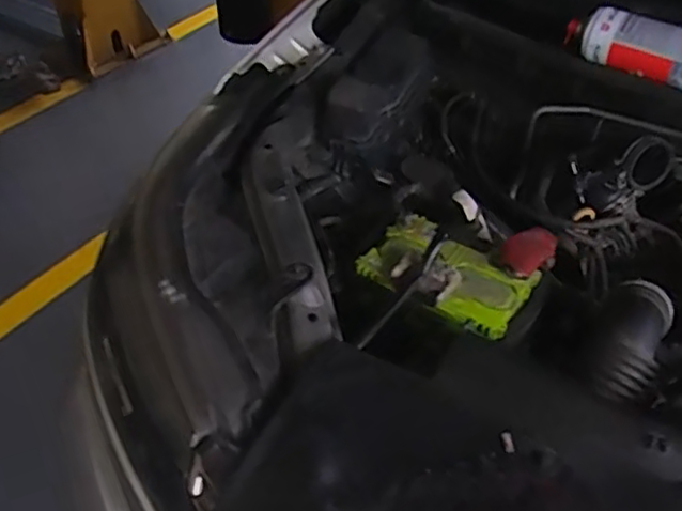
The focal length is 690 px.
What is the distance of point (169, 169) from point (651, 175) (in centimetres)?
61.6

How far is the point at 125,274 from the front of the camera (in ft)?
3.424

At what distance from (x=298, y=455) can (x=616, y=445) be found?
0.914 feet

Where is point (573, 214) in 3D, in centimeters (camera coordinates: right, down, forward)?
(28.3, -5.0, 83.7)

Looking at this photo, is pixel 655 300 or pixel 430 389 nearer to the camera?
pixel 430 389

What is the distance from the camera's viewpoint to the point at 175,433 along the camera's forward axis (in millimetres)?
1073

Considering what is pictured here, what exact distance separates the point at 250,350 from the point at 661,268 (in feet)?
1.964

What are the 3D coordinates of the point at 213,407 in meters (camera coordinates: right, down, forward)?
(-0.119, 0.142, 0.644)

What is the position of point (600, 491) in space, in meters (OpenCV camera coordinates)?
(0.219, 0.199, 0.578)

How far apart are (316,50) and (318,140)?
118mm

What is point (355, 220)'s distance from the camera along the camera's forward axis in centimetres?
98.6

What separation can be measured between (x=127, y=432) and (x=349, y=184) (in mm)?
514

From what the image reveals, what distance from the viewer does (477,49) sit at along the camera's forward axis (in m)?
1.079

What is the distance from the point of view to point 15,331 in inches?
74.26

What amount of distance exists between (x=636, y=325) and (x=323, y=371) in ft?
1.054

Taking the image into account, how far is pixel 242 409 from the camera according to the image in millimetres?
641

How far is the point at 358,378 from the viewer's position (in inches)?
25.77

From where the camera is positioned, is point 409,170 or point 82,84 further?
point 82,84

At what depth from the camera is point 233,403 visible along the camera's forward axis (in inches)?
25.72

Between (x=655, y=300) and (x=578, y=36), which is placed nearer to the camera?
(x=655, y=300)

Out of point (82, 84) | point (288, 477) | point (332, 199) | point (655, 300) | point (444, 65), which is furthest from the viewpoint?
point (82, 84)

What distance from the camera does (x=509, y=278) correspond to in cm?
78.7

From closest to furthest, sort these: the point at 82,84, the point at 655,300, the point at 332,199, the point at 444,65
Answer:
the point at 655,300 → the point at 332,199 → the point at 444,65 → the point at 82,84
